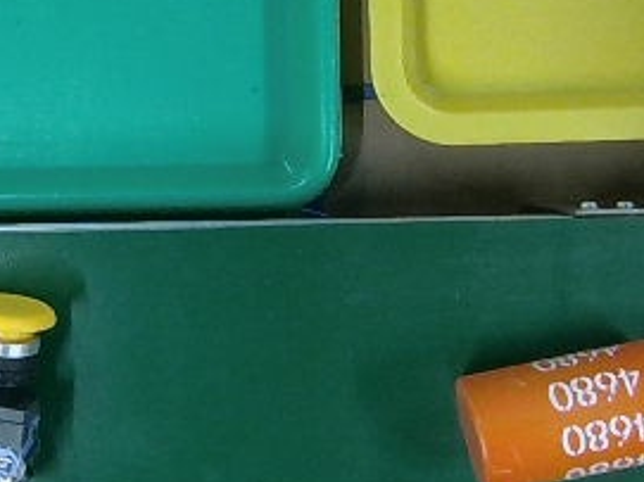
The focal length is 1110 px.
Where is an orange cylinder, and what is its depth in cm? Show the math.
Pixel: (604, 409)
Opposite edges: (565, 354), (589, 473)
Apparent span = √((589 − 565)² + (473 − 354)²) = 121 px
Real span ≈ 4.7 cm
Distance = focal length × real span ÷ apparent span = 1110 × 4.7 ÷ 121 = 43.1 cm
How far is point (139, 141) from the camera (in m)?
0.52
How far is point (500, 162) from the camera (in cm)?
51.7
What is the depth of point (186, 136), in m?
0.52
